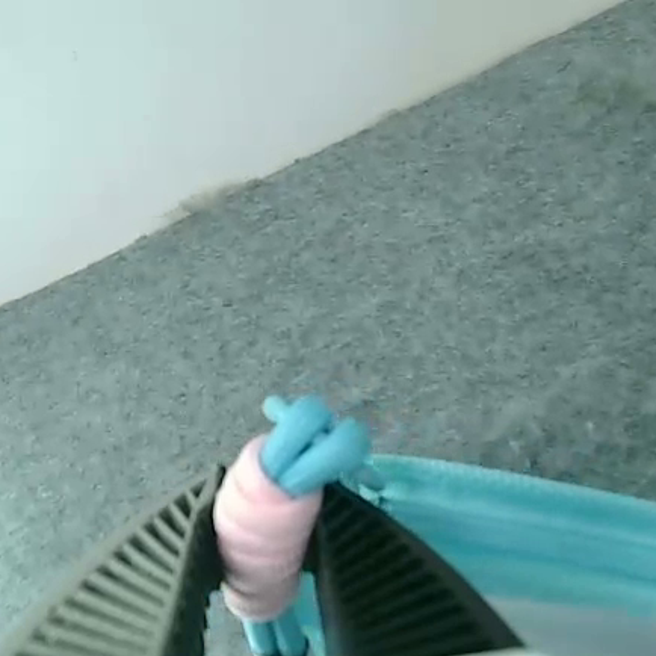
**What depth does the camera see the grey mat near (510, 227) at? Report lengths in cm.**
38.1 cm

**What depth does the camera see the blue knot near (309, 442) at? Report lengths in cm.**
9.5 cm

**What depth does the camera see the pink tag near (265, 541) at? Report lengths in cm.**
9.7 cm

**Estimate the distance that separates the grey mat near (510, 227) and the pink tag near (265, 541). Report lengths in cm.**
32.4 cm

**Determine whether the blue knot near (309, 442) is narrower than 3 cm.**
Yes

